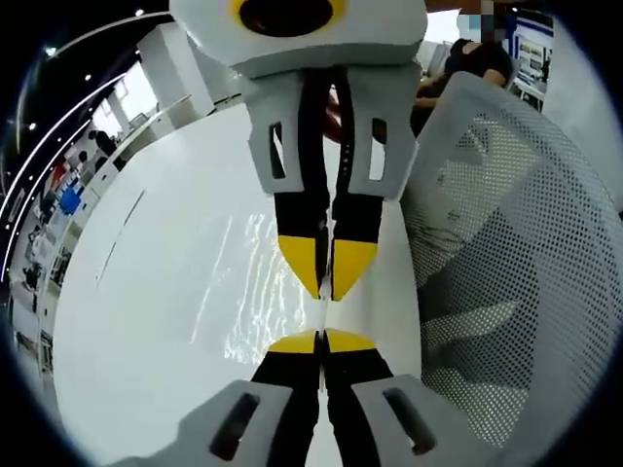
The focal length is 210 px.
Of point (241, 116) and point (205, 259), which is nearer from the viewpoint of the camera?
point (205, 259)

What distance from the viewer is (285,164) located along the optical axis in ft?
0.300

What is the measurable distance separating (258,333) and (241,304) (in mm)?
36

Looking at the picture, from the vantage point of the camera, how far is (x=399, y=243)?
0.657ft

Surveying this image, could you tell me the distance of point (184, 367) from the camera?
0.153 m

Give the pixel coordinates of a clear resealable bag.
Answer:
(255, 284)

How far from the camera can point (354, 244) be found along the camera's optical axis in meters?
0.099

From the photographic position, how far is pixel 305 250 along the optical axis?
0.352 feet

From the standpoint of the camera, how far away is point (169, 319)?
7.39 inches

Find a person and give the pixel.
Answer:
[472,58]

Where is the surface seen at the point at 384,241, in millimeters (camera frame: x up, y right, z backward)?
(-7, 69, -204)

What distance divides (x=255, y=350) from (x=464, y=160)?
268mm

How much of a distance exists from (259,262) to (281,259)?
0.026 metres

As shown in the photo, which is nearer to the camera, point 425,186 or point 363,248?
point 363,248

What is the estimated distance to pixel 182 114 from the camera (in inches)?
109.94

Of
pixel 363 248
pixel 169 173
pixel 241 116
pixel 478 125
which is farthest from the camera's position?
pixel 241 116

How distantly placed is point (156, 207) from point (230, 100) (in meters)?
4.783

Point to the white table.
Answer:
[146,321]

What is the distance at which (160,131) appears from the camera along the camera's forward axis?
2.143 m

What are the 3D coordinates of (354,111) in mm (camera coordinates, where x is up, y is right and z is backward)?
(51, 15, -73)
